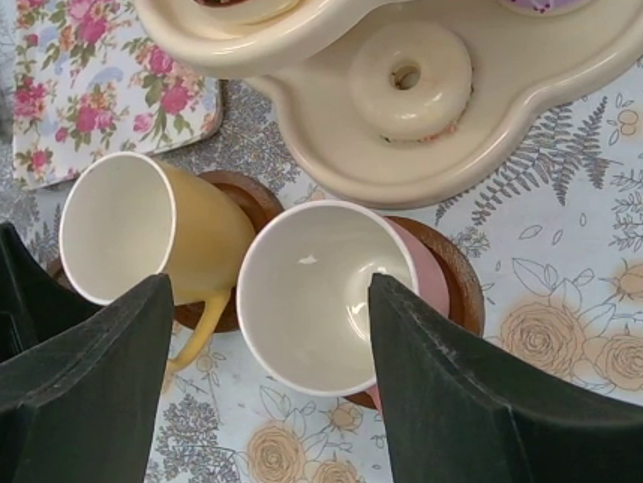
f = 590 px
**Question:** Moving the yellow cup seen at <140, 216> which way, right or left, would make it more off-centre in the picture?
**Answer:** left

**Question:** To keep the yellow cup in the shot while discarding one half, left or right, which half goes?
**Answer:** right

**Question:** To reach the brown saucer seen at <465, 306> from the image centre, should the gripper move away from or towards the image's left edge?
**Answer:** away from

